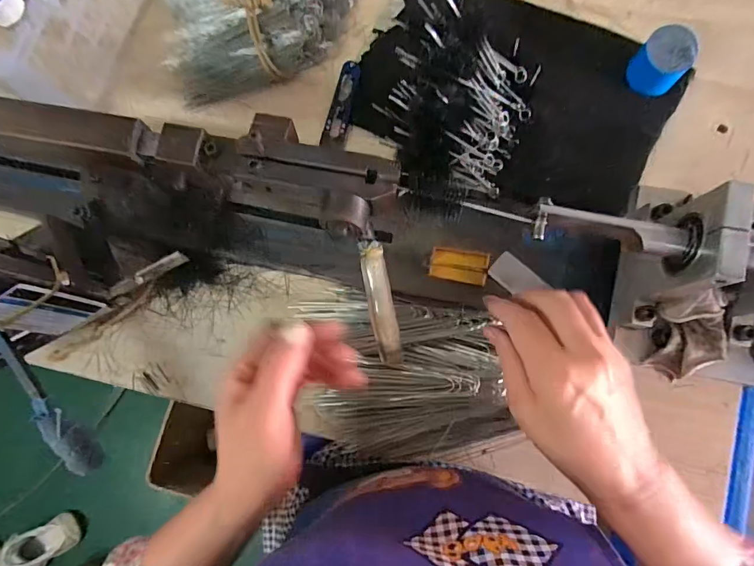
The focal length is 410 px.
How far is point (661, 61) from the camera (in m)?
0.39
